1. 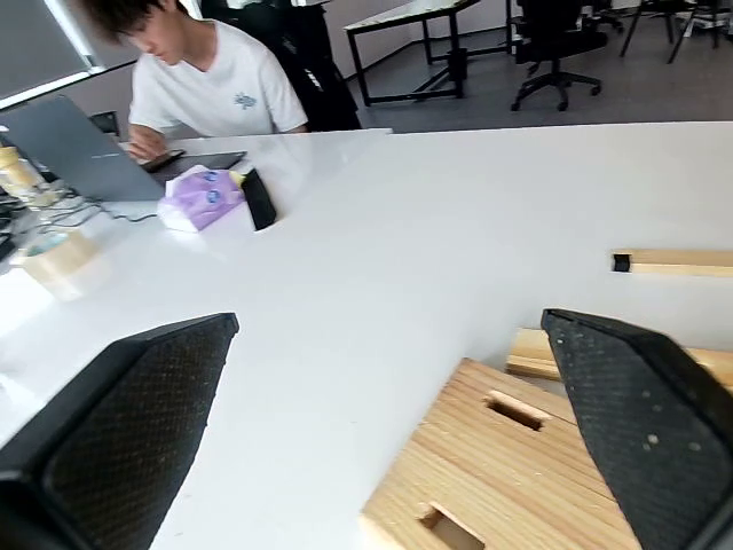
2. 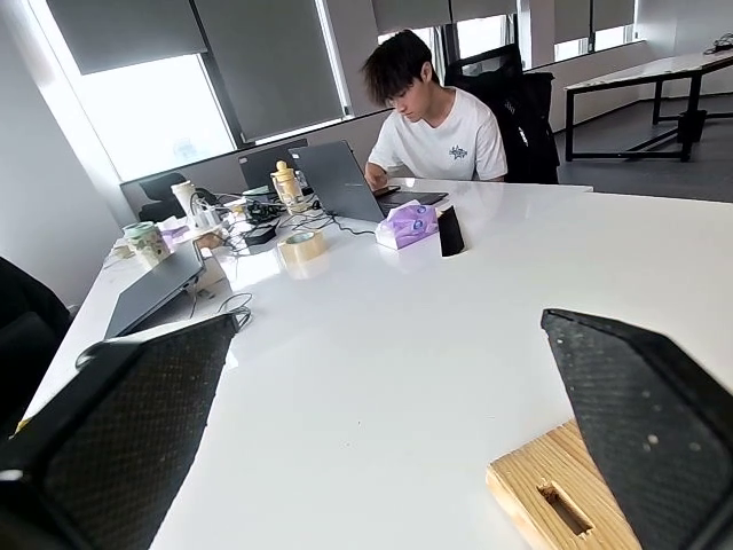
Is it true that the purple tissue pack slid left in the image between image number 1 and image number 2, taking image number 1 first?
no

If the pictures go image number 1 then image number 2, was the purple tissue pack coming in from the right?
no

